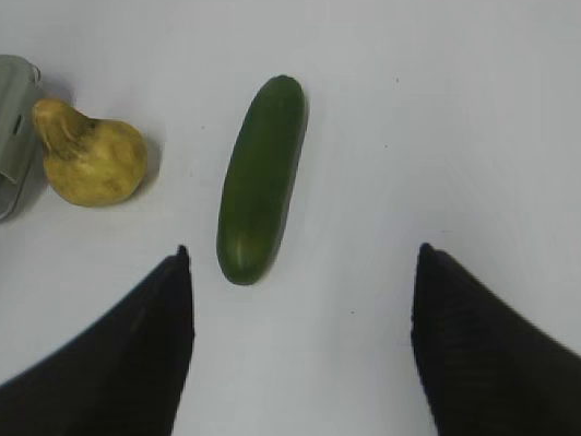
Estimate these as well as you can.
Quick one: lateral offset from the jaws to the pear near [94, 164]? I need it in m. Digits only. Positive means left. 0.145
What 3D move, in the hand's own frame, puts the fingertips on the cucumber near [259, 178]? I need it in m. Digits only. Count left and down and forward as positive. [0.026, 0.090, 0.252]
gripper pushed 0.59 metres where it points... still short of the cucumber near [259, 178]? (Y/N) N.
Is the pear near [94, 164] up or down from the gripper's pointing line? down
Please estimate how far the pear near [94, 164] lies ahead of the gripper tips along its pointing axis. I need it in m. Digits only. 0.262
